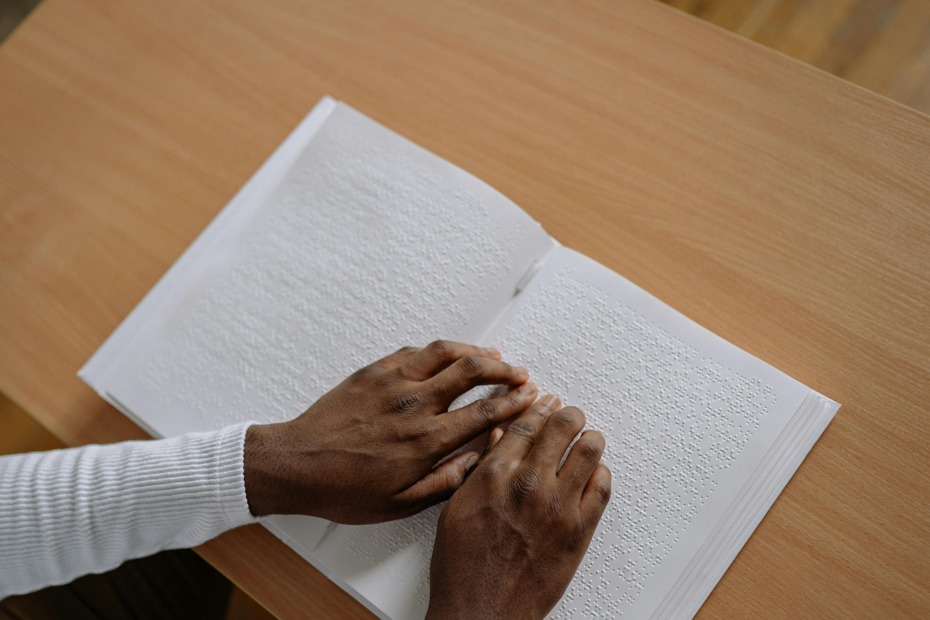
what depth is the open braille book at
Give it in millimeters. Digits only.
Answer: 534
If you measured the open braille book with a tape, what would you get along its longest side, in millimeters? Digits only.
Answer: 410
